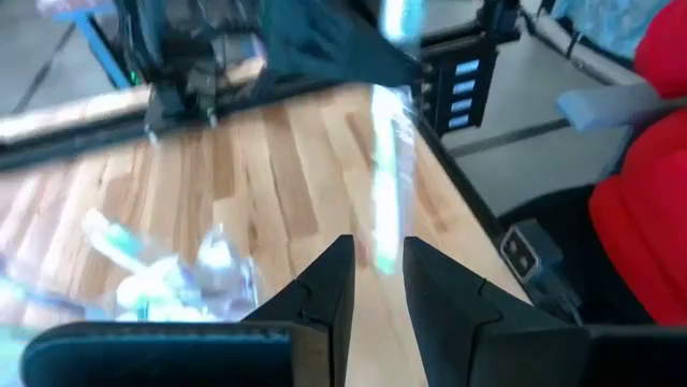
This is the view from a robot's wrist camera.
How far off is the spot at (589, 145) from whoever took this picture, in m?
1.672
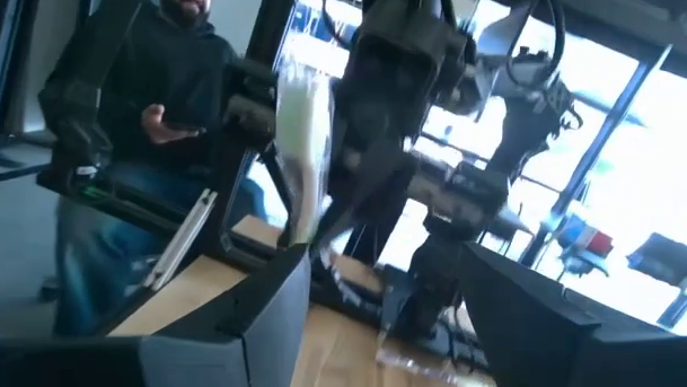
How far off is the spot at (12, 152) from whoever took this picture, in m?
2.077
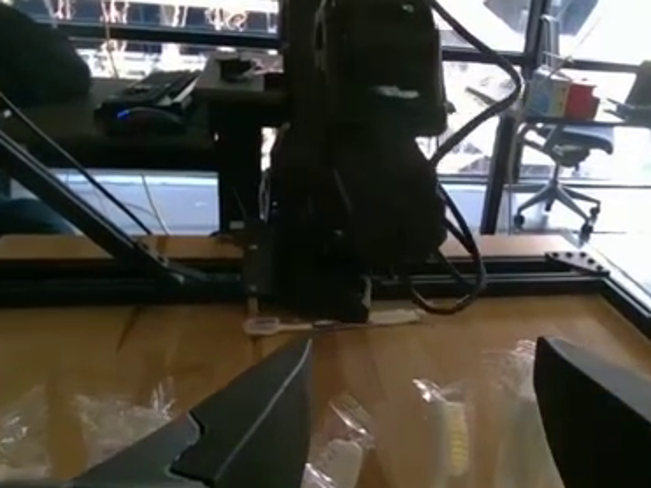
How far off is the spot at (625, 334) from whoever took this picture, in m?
0.578
